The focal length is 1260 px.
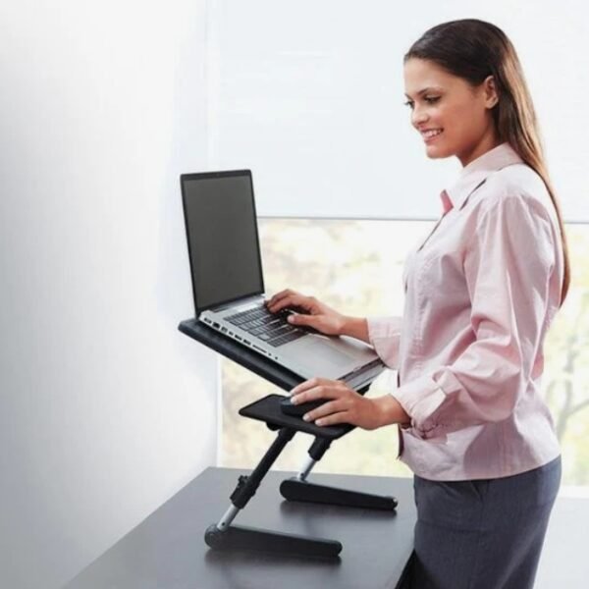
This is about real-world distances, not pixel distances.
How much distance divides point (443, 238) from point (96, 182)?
1.19m

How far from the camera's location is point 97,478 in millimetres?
2984

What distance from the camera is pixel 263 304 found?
2.38m

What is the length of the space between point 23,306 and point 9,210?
202 millimetres

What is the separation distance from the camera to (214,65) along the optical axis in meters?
3.61

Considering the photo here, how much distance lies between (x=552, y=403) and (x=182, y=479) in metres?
1.27

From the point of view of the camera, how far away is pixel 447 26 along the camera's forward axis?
197 centimetres

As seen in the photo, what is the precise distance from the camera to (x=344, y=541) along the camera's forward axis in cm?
235

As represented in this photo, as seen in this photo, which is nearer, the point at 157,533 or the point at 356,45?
the point at 157,533

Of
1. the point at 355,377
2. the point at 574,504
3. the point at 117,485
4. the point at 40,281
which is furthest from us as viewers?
the point at 574,504

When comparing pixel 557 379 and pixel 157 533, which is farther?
pixel 557 379

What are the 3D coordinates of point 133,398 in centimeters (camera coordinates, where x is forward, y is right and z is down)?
(319, -41, 26)

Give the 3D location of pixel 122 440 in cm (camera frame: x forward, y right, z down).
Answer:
(313, -43, 36)

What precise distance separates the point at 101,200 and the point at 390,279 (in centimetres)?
135

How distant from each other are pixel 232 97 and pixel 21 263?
1252 millimetres

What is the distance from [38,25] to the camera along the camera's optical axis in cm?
258

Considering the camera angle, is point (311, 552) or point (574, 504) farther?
point (574, 504)

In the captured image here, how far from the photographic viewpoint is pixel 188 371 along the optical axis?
359 centimetres

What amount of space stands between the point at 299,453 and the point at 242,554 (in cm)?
189

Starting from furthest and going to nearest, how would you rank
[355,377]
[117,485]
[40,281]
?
[117,485] > [40,281] > [355,377]

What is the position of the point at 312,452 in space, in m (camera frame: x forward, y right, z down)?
(2.51, 0.04, 0.31)

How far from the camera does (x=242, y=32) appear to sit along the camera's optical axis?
3.58 meters

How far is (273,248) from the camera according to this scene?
4.03 m
